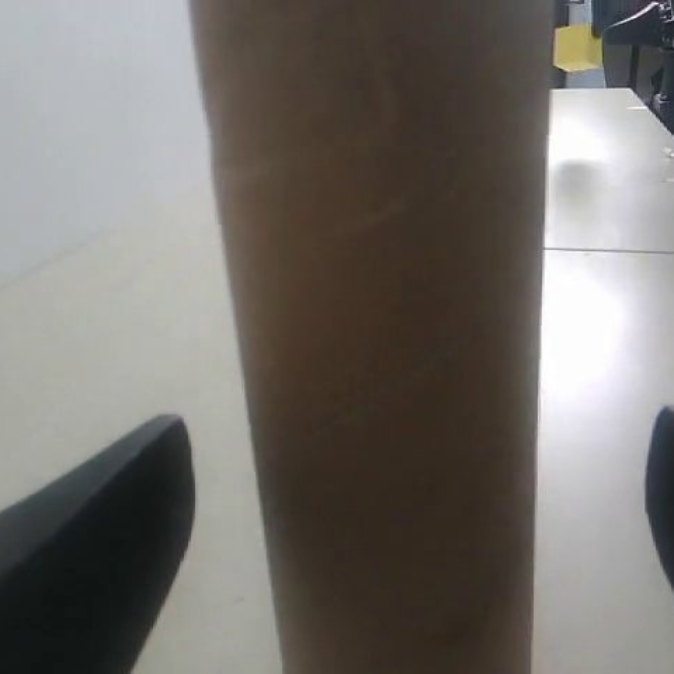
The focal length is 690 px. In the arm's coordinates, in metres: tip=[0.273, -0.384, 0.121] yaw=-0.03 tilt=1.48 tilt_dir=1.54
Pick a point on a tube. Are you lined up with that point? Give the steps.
Tube: pixel (382, 337)
Where the gripper would land if it went straight down: below the picture
Error right in the picture ≈ -0.005 m
Error up in the picture ≈ -0.021 m (as if seen from straight overhead; perspective puts the point's pixel above the landing spot)
Picture right, in the arm's axes = (cos(yaw), sin(yaw)) = (cos(-0.03), sin(-0.03)) = (1.000, -0.030)
Picture up, in the arm's axes = (-sin(yaw), cos(yaw)) = (0.030, 1.000)
Move = error right · picture right + error up · picture up = -0.005 · (1.000, -0.030) + (-0.021) · (0.030, 1.000) = (-0.006, -0.021) m
Target = tip + move = (0.273, -0.384) + (-0.006, -0.021) = (0.267, -0.405) m
Distance to move = √((-0.006)² + (-0.021)²) = 0.022 m
Lined up (within 0.02 m)? 0.022 ≥ 0.02, so no
